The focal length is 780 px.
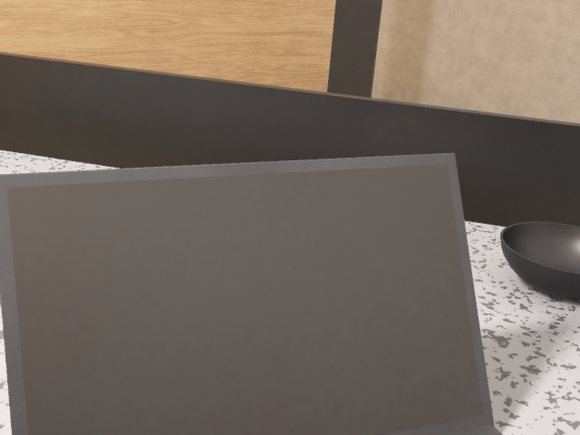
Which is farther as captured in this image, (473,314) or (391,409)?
(473,314)

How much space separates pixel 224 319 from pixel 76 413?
11.2 cm

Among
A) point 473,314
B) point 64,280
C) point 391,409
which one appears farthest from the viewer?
point 473,314

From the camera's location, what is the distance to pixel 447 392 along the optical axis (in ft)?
1.91

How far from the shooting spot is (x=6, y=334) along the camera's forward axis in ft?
1.54

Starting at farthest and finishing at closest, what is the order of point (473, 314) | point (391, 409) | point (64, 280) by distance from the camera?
point (473, 314), point (391, 409), point (64, 280)

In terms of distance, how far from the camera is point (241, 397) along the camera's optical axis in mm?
520

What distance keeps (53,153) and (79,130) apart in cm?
6.8

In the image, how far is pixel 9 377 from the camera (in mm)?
467

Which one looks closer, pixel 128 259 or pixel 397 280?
pixel 128 259

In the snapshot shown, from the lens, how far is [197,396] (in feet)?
1.67

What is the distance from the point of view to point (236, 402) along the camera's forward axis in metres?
0.52

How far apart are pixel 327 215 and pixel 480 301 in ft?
1.06

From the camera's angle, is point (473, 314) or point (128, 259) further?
point (473, 314)

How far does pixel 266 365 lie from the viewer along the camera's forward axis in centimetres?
53.0

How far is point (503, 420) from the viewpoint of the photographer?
2.032 ft

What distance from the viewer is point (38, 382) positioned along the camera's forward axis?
0.47 meters

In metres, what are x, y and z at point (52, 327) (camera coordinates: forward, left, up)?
(0.480, 0.148, -0.068)

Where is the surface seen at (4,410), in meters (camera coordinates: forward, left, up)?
(0.578, 0.214, -0.145)

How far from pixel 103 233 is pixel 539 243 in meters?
0.59

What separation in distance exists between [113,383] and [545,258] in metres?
0.60

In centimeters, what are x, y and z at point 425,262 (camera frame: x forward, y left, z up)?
(59.0, -10.3, -3.4)

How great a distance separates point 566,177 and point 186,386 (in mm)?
808
